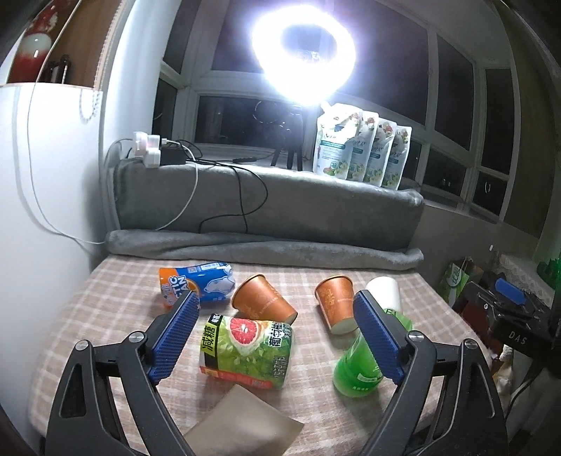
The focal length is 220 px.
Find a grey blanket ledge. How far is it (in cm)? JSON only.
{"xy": [232, 247], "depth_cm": 46.2}
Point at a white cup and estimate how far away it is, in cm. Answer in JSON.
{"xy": [384, 288], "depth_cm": 33.5}
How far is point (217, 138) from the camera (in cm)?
112.1
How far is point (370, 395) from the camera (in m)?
0.21
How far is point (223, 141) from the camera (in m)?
1.14
